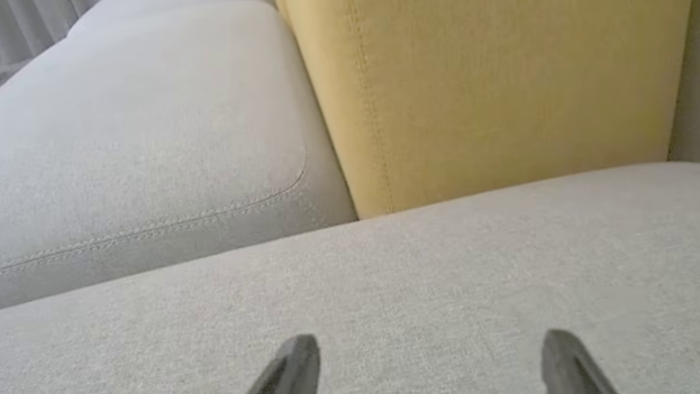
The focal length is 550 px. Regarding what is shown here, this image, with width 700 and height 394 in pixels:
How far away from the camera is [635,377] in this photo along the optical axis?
0.210 metres

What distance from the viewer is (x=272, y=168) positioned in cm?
58.3

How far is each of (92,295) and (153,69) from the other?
612 mm

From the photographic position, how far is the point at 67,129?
725 mm

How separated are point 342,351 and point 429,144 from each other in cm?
25.9

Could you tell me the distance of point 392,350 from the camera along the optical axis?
0.253 meters

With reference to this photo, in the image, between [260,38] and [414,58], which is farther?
[260,38]

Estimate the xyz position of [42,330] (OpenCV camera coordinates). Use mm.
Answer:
(-181, 80, 340)

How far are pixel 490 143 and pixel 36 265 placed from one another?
16.35 inches

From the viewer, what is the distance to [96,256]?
528 millimetres

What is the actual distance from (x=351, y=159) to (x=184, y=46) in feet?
1.969

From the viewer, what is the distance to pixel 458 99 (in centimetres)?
46.0

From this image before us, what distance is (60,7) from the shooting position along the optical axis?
3468mm

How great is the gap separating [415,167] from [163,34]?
32.62 inches

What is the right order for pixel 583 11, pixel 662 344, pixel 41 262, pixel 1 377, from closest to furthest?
1. pixel 662 344
2. pixel 1 377
3. pixel 583 11
4. pixel 41 262

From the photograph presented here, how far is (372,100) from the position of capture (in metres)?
0.472

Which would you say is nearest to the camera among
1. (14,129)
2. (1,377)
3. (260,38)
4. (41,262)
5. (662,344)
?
(662,344)

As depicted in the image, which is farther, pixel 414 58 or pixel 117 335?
pixel 414 58

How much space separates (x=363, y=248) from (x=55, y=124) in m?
0.554

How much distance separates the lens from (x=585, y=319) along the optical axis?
24.7 cm

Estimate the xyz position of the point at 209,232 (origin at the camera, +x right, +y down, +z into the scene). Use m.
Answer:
(-0.128, 0.035, 0.534)

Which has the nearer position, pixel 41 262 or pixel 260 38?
pixel 41 262

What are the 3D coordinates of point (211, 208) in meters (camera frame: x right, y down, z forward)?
(-0.127, 0.013, 0.542)
